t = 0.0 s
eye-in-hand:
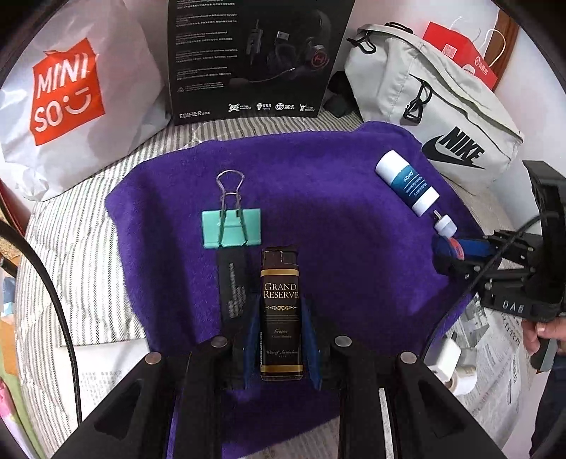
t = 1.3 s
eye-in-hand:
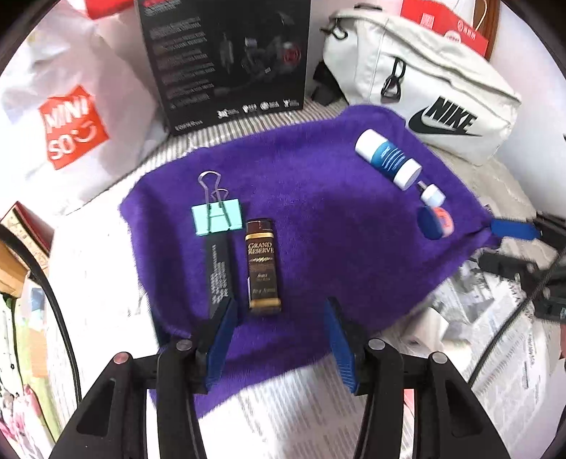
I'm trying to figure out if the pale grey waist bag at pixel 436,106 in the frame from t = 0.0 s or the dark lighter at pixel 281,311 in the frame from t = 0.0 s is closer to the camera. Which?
the dark lighter
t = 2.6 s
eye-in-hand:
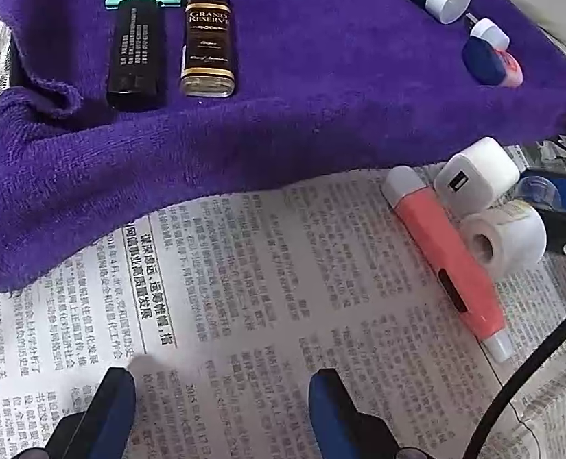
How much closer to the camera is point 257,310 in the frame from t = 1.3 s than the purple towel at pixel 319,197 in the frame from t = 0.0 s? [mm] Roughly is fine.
45 mm
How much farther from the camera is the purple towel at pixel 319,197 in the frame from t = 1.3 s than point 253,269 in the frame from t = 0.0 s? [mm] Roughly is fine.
66 mm
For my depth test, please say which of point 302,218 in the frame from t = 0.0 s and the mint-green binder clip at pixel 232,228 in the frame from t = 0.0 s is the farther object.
point 302,218 in the frame from t = 0.0 s
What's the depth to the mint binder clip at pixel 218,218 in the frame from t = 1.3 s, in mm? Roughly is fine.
188 mm
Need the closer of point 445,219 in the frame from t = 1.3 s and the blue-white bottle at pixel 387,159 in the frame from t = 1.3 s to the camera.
point 445,219 in the frame from t = 1.3 s
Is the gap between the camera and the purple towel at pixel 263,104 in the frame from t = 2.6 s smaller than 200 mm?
yes
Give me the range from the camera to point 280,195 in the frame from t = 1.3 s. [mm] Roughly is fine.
216 mm
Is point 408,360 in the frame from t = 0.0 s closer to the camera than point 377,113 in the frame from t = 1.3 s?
yes
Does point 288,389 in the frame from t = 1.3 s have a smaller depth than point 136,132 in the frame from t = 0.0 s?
yes
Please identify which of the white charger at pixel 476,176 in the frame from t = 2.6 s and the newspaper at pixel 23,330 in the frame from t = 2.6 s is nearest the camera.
the newspaper
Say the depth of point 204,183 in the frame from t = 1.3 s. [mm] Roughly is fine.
214 mm
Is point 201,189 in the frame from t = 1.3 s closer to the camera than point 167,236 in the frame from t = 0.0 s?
no
